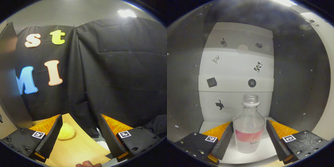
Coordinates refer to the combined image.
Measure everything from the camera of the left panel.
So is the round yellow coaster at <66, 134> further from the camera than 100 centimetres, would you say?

no

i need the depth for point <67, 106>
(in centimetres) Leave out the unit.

92.7

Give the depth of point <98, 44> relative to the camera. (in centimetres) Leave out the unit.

64.8

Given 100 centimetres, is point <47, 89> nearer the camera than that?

yes

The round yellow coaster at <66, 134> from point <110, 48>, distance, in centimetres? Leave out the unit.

89.1

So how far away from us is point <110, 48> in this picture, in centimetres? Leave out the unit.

58.5

